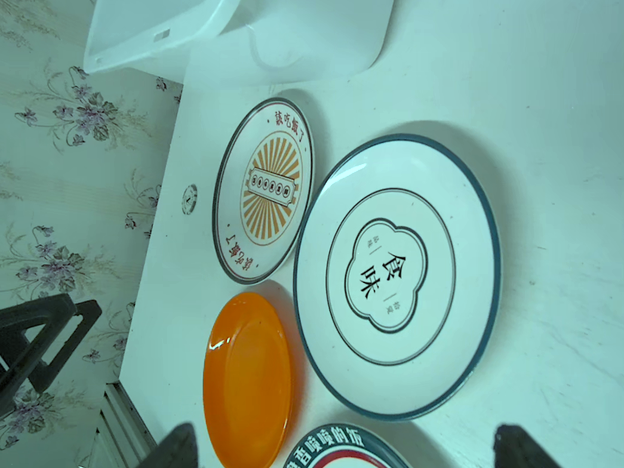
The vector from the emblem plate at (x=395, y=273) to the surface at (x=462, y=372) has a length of 8 cm.
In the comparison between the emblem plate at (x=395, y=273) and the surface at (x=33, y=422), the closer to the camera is the emblem plate at (x=395, y=273).
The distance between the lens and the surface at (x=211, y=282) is 50 cm.
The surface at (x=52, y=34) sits 61 cm from the camera.
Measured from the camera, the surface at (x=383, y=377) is 27 cm away.
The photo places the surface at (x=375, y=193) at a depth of 31 cm.
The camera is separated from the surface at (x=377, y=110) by 32 cm.
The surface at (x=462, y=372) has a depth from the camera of 23 cm.
